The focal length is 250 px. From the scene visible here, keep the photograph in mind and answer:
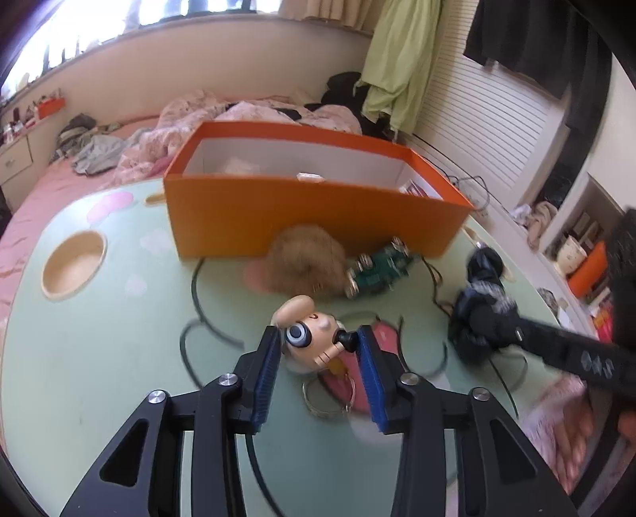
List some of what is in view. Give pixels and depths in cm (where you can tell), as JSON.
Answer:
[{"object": "green toy car", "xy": [378, 271], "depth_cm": 15.8}, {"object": "orange box", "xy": [310, 219], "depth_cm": 15.3}, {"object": "key ring", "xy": [328, 398]}, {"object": "green table", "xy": [99, 338]}, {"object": "brown fluffy ball", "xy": [306, 259], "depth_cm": 13.6}]

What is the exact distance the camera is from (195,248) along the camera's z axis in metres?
0.148

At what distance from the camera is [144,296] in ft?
0.416

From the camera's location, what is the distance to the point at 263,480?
0.080 m

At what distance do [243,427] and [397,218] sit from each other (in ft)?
0.523

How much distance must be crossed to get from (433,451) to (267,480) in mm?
80

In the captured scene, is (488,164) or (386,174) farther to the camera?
(488,164)

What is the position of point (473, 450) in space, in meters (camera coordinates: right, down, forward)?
(0.042, 0.050, 0.045)

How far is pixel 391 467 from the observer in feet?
0.310

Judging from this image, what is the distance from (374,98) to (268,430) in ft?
3.122

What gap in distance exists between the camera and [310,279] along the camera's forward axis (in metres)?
0.145

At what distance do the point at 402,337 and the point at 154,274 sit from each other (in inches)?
6.84

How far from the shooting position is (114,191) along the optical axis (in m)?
0.189

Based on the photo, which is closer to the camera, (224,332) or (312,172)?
(224,332)

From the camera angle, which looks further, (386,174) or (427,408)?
(386,174)

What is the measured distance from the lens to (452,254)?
0.238 metres

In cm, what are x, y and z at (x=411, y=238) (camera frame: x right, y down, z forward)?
(7.4, -2.6, 19.2)

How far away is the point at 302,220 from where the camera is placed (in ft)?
0.499
